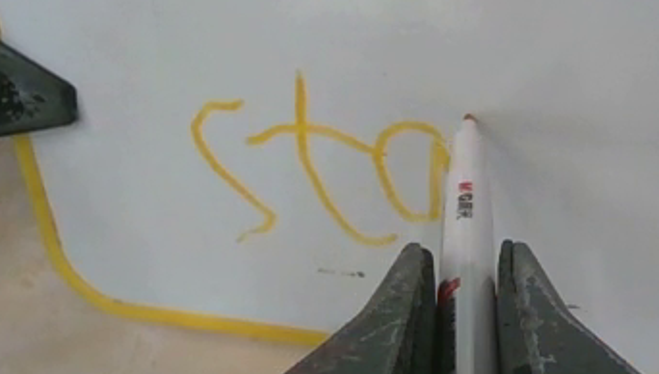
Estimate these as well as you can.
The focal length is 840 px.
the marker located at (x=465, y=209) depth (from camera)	16.2 cm.
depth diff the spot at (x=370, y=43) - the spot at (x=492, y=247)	7.0 cm.
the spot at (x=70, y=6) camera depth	25.1 cm.
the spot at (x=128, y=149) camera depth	27.0 cm.
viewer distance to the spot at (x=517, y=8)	19.9 cm.
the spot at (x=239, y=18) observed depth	23.2 cm.
